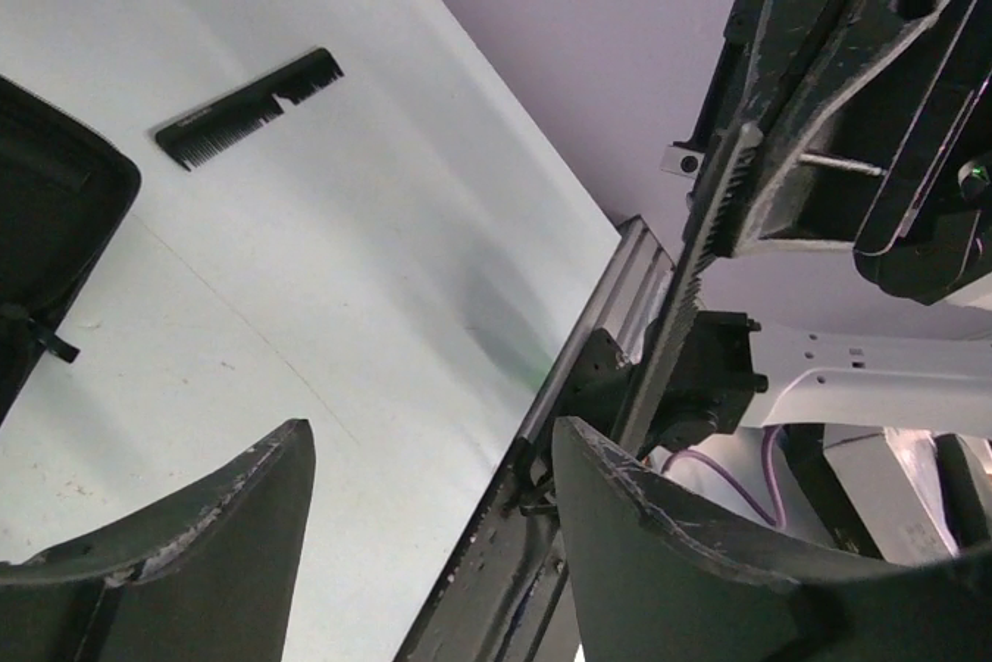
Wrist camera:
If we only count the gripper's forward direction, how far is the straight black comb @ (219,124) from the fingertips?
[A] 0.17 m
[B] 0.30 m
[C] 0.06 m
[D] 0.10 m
B
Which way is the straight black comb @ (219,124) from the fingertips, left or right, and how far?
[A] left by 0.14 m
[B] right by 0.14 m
A
